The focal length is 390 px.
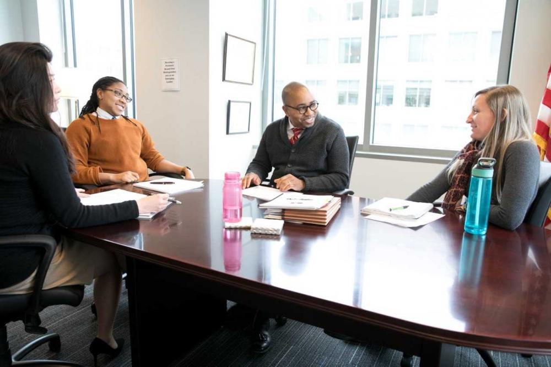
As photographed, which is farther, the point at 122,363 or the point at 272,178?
the point at 272,178

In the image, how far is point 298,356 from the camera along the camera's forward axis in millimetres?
1720

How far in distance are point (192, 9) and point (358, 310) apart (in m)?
3.15

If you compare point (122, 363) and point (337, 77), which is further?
point (337, 77)

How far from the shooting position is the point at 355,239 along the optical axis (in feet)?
3.96

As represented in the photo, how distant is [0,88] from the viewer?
1188mm

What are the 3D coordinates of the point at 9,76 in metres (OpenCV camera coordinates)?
(-0.81, -0.33, 1.19)

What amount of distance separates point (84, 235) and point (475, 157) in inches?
62.8

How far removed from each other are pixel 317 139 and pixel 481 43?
1807 millimetres

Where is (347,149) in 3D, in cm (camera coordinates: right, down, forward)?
(42, -20, 224)

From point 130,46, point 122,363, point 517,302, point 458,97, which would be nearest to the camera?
point 517,302

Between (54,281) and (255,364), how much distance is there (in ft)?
2.86

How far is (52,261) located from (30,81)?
1.92 ft

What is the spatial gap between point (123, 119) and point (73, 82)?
146 centimetres

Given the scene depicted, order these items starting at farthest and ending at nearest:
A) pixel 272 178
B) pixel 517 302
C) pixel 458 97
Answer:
1. pixel 458 97
2. pixel 272 178
3. pixel 517 302

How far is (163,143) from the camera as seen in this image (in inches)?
145

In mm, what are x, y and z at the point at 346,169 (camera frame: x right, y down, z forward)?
(403, -76, 2193)

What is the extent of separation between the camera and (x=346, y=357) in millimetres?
1710

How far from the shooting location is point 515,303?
81 cm

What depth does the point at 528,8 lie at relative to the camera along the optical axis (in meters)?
2.69

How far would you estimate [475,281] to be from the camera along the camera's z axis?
35.7 inches

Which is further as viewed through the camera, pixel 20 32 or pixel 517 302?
pixel 20 32

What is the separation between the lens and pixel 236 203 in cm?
135
